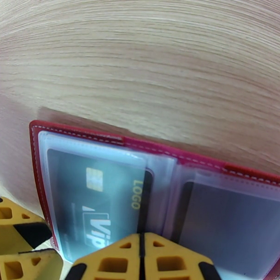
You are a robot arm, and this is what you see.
sensor-to-dark credit card at x=87, y=198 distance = 90 mm.
range the point at x=231, y=96 to the point at x=110, y=100 = 51 mm.
z offset the point at x=78, y=243 from the point at x=198, y=174 = 34 mm.
viewer distance to the point at x=38, y=34 = 92 mm.
depth reading for the point at x=110, y=100 = 84 mm.
camera depth of the point at x=231, y=96 = 65 mm.
